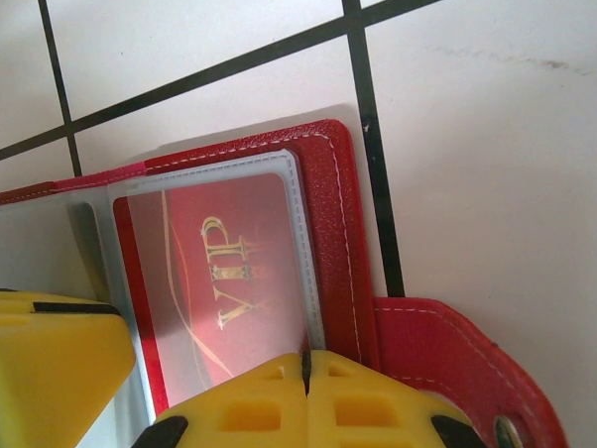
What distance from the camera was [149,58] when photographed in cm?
11.1

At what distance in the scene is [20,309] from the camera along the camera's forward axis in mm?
101

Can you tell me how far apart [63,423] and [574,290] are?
10.7cm

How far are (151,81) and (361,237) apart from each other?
0.075 m

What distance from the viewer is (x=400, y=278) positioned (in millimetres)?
88

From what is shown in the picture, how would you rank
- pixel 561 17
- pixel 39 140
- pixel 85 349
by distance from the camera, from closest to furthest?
pixel 561 17
pixel 85 349
pixel 39 140

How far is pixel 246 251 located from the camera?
96 millimetres

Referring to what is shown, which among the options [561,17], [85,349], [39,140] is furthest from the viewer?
[39,140]

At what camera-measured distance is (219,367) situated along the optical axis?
105mm

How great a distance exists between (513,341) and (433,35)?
6.4cm

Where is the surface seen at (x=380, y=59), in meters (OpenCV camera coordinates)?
(0.017, -0.035, 0.084)

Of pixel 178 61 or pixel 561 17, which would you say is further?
pixel 178 61

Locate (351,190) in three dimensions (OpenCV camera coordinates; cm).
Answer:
(1.2, -0.7, 8.7)

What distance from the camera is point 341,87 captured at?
0.088 meters

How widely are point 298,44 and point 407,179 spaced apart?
4.0cm

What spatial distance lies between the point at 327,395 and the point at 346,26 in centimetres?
7.6

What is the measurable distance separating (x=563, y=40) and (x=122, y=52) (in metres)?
0.110

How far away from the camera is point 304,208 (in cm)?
9.0

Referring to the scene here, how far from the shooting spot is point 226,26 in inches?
3.90

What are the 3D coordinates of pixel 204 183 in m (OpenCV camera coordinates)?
(-0.024, -0.010, 0.099)

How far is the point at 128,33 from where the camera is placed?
113mm

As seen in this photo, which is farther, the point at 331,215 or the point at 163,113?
the point at 163,113

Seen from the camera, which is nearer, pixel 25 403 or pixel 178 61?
pixel 25 403
